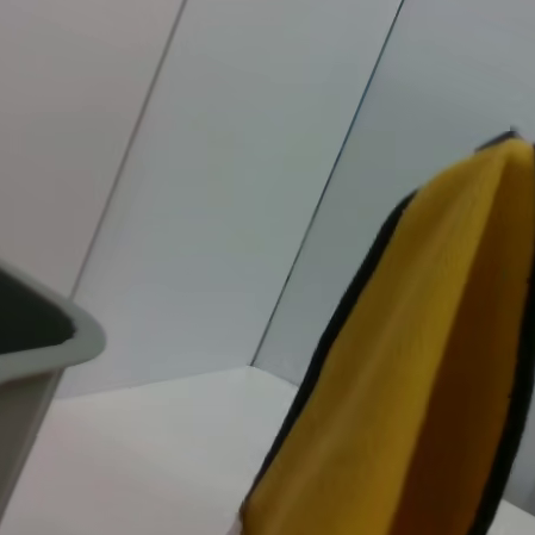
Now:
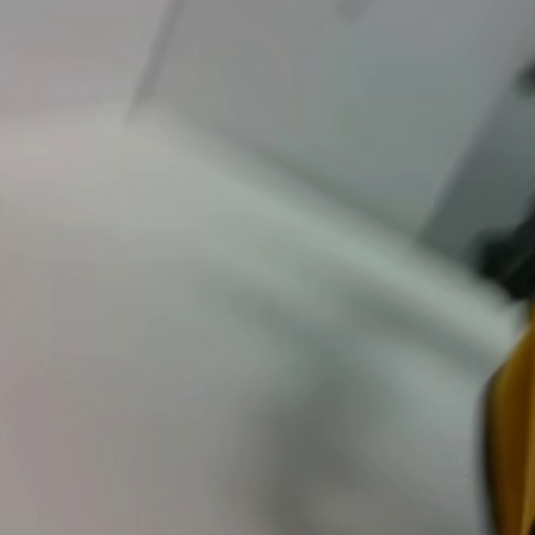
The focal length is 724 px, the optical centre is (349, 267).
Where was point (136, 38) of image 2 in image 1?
[215, 347]
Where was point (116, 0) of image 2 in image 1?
[198, 315]
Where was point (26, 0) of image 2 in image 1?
[119, 321]
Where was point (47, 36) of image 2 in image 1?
[135, 350]
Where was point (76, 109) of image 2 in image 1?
[156, 414]
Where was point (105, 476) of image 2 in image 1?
out of view
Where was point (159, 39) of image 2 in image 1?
[236, 346]
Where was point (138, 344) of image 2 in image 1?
out of view
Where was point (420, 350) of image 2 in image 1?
out of view
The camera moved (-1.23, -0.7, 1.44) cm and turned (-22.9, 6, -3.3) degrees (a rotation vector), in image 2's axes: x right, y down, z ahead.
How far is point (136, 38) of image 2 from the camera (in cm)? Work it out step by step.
Match in image 1: (215, 347)
Lens distortion: small
With the camera's turn undone = (215, 347) rotated by (22.9, -6, 3.3) degrees = (131, 38)
Shift in x = 131 - 136 = -5 px, too small to triangulate
Depth ~ 79.9 cm
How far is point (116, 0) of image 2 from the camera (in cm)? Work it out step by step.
Match in image 1: (198, 315)
Lens distortion: small
With the camera's turn undone = (198, 315) rotated by (22.9, -6, 3.3) degrees = (110, 1)
Shift in x = 110 - 116 = -6 px, too small to triangulate
Depth ~ 72.3 cm
